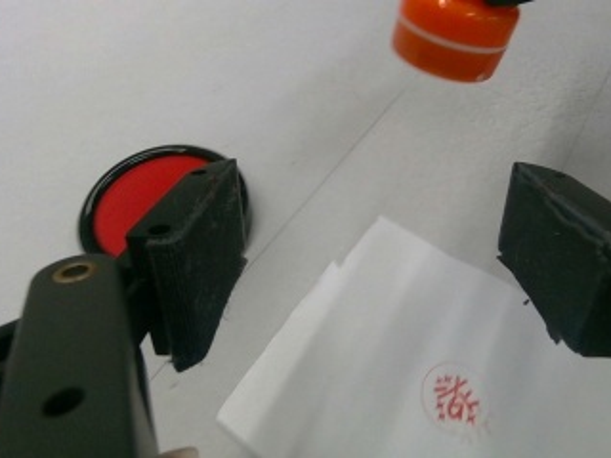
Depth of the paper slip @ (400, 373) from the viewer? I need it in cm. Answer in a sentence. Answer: It's roughly 14.5 cm from the lens.
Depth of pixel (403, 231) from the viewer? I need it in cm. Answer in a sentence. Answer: It's roughly 17.7 cm from the lens.
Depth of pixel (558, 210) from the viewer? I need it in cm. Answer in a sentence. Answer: It's roughly 8.1 cm from the lens.
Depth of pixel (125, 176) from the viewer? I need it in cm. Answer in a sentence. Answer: It's roughly 18.9 cm from the lens.
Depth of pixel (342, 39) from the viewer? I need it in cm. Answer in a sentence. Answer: It's roughly 25.6 cm from the lens.
